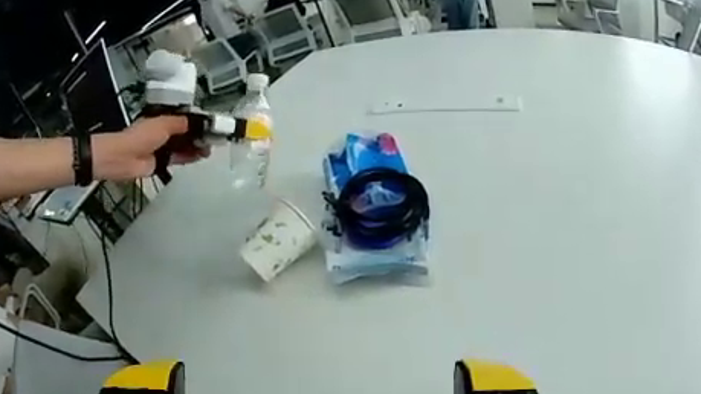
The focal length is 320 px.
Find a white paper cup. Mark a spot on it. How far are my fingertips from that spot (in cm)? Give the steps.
Where the fingertips would meet: at (336, 354), depth ≈ 12.8 cm
White paper cup: at (283, 237), depth ≈ 35.2 cm
Forward = object depth - fingertip depth = 35.2 - 12.8 = 22.4 cm
Right of the fingertips ≈ -4.0 cm
Down from the fingertips ≈ -3.9 cm
Straight-line distance = √(forward² + right² + down²) = √(22.4² + (-4.0)² + (-3.9)²) = 23.1 cm
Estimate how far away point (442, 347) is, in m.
0.247
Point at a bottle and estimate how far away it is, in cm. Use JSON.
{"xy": [249, 155], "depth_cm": 43.4}
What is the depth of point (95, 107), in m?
0.616
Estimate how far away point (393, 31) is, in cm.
192.8
